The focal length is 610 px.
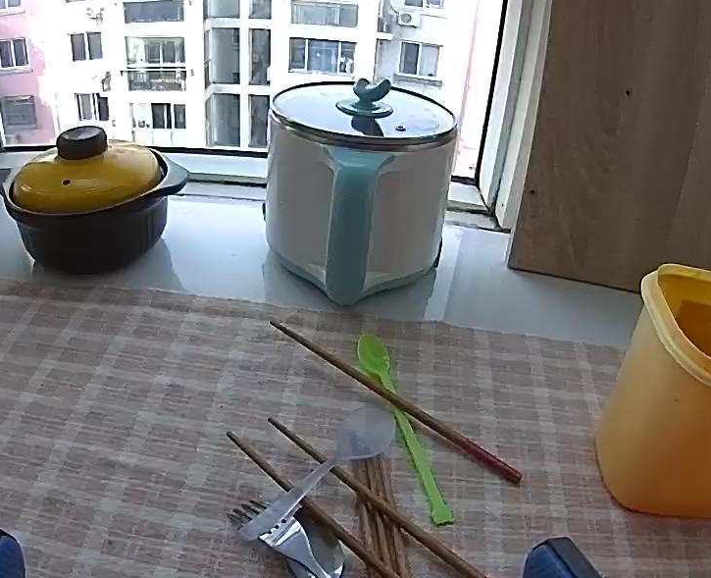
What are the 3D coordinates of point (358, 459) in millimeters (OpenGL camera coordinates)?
(3, -110, -383)

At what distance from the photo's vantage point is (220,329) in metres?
0.482

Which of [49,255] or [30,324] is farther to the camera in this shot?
[49,255]

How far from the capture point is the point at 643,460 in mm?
351

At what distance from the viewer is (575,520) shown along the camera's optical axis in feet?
1.195

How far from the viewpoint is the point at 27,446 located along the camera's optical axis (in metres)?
0.359

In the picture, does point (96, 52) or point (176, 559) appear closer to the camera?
point (176, 559)

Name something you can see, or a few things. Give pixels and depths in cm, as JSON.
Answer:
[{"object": "utensils", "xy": [352, 543], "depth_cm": 32.0}]

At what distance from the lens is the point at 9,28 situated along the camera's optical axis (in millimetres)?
622

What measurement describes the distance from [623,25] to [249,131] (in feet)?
1.447

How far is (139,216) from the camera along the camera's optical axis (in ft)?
1.706

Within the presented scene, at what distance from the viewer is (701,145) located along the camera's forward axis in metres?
0.541

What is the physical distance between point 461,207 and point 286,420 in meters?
0.388

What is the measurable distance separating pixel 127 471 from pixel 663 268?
14.85 inches

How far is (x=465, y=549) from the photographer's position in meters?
0.341

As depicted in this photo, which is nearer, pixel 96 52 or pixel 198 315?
pixel 198 315

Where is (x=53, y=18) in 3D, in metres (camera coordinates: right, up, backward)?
(-0.349, 0.343, -0.618)

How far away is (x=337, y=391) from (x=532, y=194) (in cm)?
29.3
